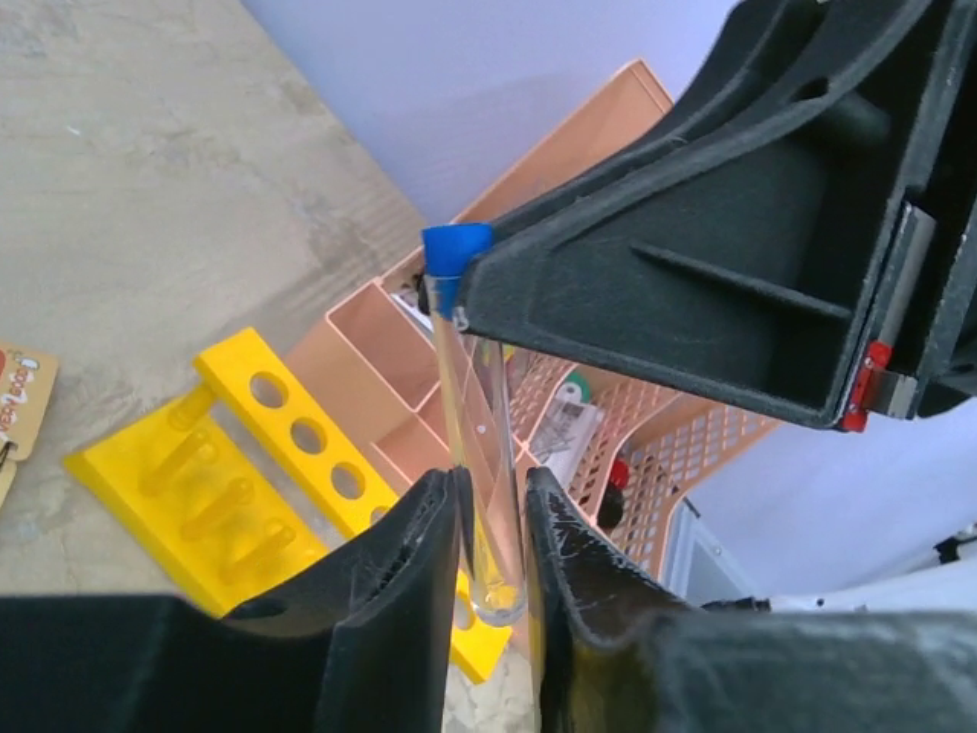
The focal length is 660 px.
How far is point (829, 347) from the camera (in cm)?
13.3
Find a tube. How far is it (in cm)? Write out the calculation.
Position in the image: (473, 365)
Edges: (446, 428), (508, 422)
Span in pixels = sqrt((508 - 446)^2 + (428 - 422)^2) = 62 px
True span ≈ 1.2 cm
Distance from the camera = focal length * true span / span in pixels = 660 * 1.2 / 62 = 12.8 cm
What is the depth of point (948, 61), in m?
0.127
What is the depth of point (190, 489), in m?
0.366
